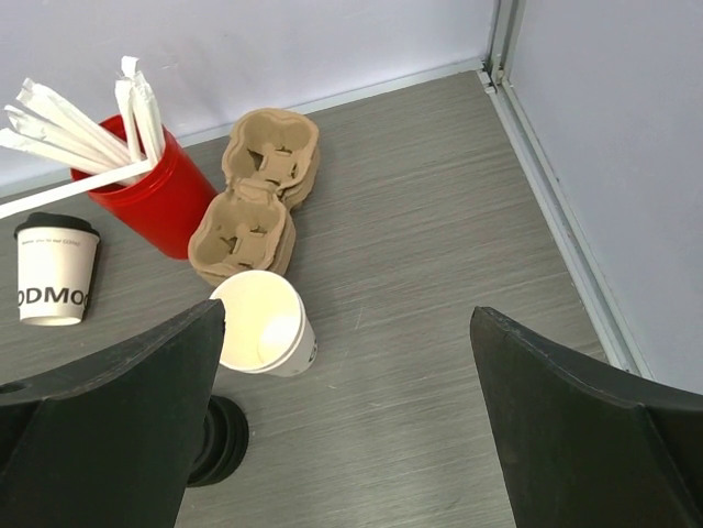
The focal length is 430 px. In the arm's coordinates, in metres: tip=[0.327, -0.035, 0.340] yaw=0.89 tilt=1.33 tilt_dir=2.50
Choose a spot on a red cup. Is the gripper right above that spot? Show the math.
Red cup: pixel (165, 206)
Where the gripper would land: (400, 419)
Gap right in the picture ≈ -0.233 m
Gap up in the picture ≈ 0.203 m
Picture right, in the arm's axes = (cos(yaw), sin(yaw)) = (cos(0.89), sin(0.89)) = (0.629, 0.777)
Picture up, in the arm's axes = (-sin(yaw), cos(yaw)) = (-0.777, 0.629)
Move = gap right × picture right + gap up × picture up = -0.233 × (0.629, 0.777) + 0.203 × (-0.777, 0.629) = (-0.304, -0.053) m
New position = tip + move = (0.327, -0.035) + (-0.304, -0.053) = (0.023, -0.088) m
Length of the move = √((-0.304)² + (-0.053)²) = 0.309 m
Lined up (within 0.02 m)? 0.309 ≥ 0.02, so no
